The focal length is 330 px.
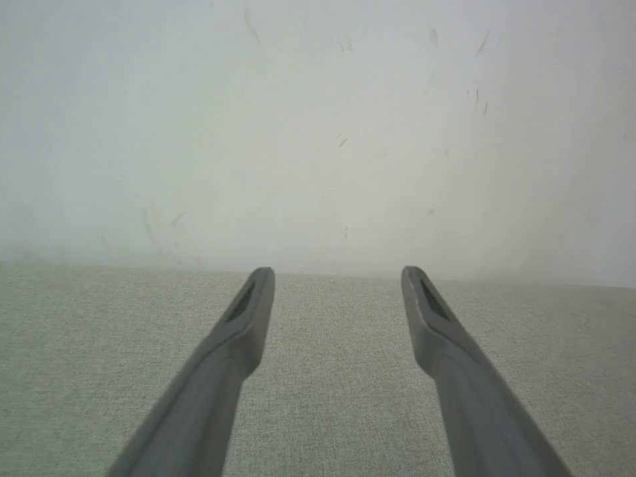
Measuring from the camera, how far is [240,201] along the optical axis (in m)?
0.439

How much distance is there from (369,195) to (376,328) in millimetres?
217

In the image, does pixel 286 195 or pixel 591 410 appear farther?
pixel 286 195

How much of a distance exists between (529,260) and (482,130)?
0.278m

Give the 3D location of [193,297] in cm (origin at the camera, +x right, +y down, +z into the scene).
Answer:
(-11.1, 5.2, 30.7)

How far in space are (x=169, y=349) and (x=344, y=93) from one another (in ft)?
1.033

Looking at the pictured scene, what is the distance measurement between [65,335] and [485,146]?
494mm

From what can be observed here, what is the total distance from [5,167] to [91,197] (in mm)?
91

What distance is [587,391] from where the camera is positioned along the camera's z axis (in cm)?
24.3

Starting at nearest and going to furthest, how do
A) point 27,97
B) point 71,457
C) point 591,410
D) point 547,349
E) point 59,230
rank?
1. point 71,457
2. point 591,410
3. point 547,349
4. point 27,97
5. point 59,230

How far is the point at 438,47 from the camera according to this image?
1.188 ft

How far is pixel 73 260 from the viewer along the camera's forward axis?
461 millimetres

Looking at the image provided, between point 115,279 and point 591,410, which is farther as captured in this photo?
point 115,279

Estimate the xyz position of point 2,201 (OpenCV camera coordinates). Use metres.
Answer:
(-0.376, -0.044, 0.412)

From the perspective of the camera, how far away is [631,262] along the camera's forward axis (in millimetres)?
590

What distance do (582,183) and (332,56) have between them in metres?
0.441

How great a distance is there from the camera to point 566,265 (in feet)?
1.877

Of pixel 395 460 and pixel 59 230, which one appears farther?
pixel 59 230

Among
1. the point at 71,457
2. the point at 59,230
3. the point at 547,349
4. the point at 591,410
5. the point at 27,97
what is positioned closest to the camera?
the point at 71,457

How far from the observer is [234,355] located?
0.079m

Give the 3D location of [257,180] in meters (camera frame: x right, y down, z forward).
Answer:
(-0.076, -0.074, 0.426)

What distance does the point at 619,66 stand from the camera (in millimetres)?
389

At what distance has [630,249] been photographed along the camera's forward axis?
0.572 m
